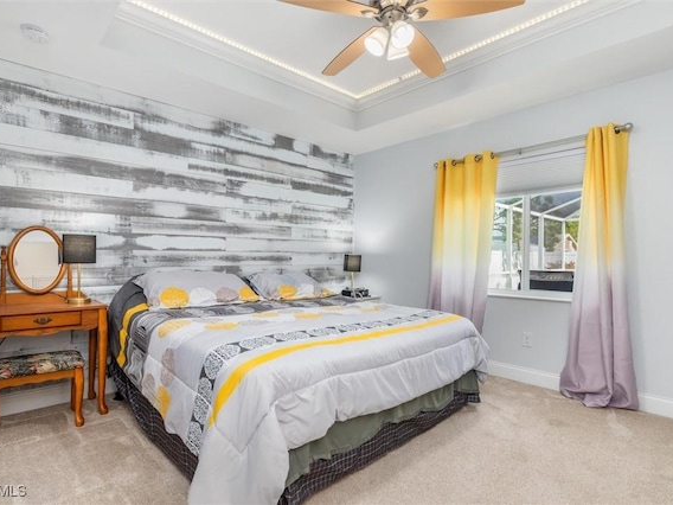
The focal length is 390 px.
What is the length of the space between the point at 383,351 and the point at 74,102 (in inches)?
112

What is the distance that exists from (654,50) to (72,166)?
4006 mm

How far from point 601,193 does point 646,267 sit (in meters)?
0.61

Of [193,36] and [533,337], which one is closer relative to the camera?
[193,36]

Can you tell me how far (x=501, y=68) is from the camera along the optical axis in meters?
2.92

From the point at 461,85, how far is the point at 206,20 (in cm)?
197

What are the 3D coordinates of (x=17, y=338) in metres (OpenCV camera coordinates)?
(-2.17, 0.58, 2.58)

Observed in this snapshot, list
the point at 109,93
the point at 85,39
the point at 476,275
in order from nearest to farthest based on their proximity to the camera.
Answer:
the point at 85,39 → the point at 109,93 → the point at 476,275

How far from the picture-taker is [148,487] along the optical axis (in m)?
1.76

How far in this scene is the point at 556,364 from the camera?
3.29 meters

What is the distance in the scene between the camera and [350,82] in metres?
3.54

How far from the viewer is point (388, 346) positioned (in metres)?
2.03

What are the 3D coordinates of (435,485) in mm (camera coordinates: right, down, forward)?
(466, 1102, 1860)

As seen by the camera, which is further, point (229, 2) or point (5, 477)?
point (229, 2)

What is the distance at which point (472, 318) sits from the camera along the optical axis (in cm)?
363

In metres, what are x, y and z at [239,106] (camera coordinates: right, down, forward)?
(-0.84, -1.26, 3.34)

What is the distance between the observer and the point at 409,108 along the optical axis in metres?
3.54

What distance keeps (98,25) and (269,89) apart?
1.32m

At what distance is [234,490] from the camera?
4.69 feet

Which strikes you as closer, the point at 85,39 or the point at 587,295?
the point at 85,39

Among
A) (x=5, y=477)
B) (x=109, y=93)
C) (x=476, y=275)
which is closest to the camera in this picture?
(x=5, y=477)

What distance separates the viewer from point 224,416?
148 centimetres

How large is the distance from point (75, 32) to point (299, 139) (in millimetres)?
2324
